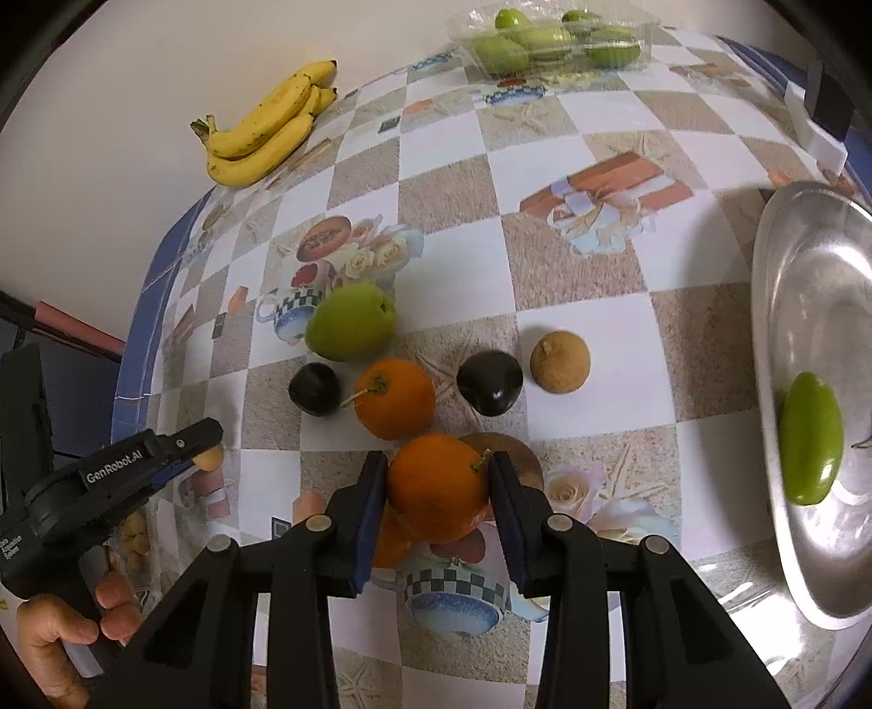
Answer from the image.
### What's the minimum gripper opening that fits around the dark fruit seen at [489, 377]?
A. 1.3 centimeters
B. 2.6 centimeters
B.

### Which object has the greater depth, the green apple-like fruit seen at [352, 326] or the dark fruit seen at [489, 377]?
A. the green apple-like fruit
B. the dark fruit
A.

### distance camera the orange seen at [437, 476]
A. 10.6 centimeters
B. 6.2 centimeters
A.

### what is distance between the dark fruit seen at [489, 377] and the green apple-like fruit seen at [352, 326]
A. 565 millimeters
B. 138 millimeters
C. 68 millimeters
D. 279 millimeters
C.

